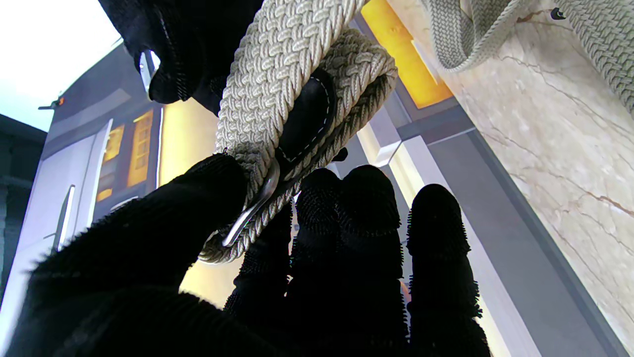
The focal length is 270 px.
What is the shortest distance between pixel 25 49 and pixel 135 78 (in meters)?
0.56

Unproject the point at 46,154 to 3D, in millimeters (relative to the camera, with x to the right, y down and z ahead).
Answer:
(-857, -109, 868)

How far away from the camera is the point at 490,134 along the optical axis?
40.8cm

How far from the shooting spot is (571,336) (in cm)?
31.8

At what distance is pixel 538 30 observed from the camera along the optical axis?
22.9 centimetres

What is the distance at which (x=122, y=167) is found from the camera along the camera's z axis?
0.69 metres

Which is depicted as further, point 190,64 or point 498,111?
point 498,111

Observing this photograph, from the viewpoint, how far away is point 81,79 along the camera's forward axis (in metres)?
1.01

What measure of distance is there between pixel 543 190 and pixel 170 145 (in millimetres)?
728

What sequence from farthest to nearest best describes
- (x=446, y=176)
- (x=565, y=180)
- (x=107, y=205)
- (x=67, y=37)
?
(x=67, y=37) > (x=107, y=205) > (x=446, y=176) > (x=565, y=180)

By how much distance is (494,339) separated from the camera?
337 millimetres

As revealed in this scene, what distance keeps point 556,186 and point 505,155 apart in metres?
0.10

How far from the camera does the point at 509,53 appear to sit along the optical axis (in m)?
0.28

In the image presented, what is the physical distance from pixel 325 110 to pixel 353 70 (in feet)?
0.06

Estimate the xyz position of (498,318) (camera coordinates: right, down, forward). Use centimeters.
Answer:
(24.2, 16.7, 34.4)

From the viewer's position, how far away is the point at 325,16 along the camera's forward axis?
0.08 meters

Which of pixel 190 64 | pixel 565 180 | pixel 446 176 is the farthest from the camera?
pixel 446 176

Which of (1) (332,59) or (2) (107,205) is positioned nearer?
(1) (332,59)

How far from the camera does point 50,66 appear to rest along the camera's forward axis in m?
1.04

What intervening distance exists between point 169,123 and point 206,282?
17.42 inches

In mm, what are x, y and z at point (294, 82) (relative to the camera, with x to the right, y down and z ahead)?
(-5, -34, 86)

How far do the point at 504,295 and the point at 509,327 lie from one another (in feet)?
0.12

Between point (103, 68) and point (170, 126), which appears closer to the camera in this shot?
point (170, 126)
